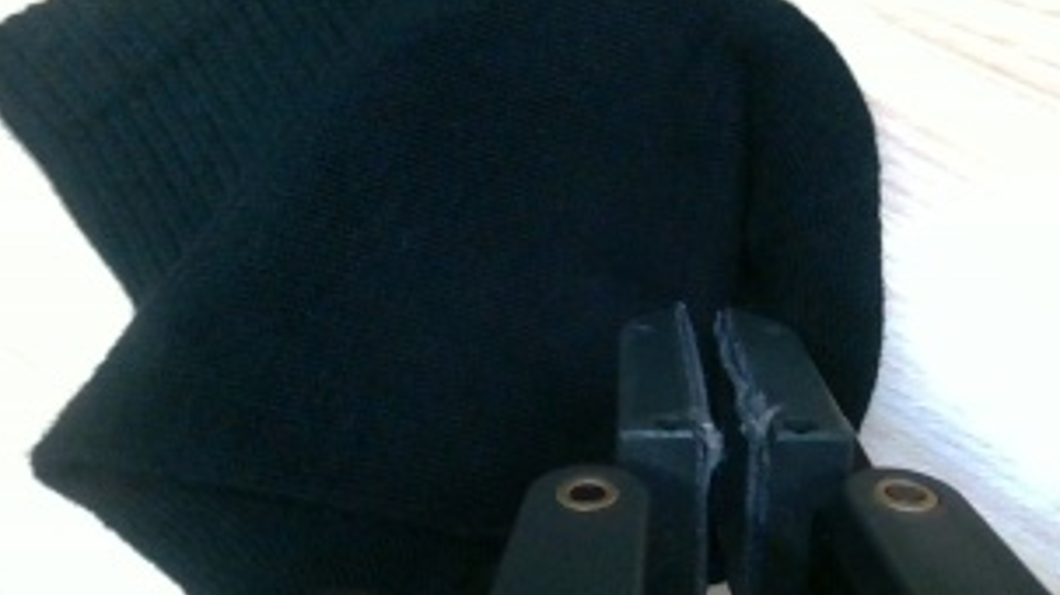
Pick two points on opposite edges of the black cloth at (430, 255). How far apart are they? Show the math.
True size ≈ 9.9 cm
Endpoints: (130, 291), (877, 203)
Size in the image = sqrt((877 - 130)^2 + (291 - 203)^2) = 752 px
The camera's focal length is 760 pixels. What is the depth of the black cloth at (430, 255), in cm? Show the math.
Distance from the camera = focal length * true size / size in the image = 760 * 9.9 / 752 = 10.0 cm
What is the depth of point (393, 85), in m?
0.101
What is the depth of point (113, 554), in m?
0.112
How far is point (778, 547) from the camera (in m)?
0.077
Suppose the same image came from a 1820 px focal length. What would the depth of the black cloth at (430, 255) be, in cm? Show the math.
Distance from the camera = focal length * true size / size in the image = 1820 * 9.9 / 752 = 24.0 cm
